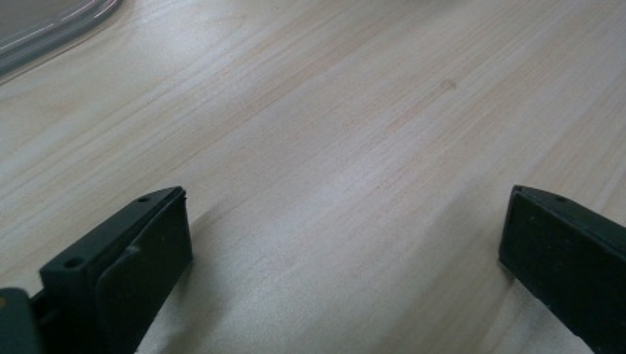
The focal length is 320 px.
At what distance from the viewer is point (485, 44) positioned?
138 millimetres

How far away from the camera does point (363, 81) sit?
0.13 metres

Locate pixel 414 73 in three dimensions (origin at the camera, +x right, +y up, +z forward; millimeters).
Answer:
(41, 43, 131)

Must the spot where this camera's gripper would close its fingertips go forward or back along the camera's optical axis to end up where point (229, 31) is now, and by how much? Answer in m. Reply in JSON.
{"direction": "forward", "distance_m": 0.027}

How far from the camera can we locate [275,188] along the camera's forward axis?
0.11 meters

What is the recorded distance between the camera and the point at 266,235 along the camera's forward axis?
10.1 cm

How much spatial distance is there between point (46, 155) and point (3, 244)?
32 mm

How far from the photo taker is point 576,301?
0.211 ft

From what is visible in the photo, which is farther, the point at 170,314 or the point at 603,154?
the point at 603,154

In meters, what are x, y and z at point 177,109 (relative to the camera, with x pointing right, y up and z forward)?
(-0.052, 0.026, 0.122)

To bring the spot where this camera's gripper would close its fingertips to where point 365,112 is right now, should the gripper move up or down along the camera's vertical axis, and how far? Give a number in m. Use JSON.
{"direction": "up", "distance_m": 0.032}

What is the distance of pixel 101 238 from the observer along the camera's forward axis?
0.06 metres

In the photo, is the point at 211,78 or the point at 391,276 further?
the point at 211,78

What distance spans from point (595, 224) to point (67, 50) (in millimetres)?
187

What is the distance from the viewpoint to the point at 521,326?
90 mm

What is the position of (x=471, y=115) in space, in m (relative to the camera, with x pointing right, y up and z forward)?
(0.060, 0.023, 0.122)

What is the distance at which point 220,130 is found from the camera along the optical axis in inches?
4.66

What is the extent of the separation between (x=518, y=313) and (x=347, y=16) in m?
0.13

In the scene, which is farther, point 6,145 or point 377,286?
point 6,145

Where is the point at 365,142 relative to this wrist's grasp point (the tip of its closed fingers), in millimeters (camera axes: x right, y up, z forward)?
(9, 20, 3)

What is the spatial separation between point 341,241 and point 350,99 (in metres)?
0.06

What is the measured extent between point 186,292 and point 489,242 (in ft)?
0.31

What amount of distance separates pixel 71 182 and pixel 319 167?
8.5 cm

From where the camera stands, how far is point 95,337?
5.5 centimetres

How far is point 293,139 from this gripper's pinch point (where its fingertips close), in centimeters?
2.7
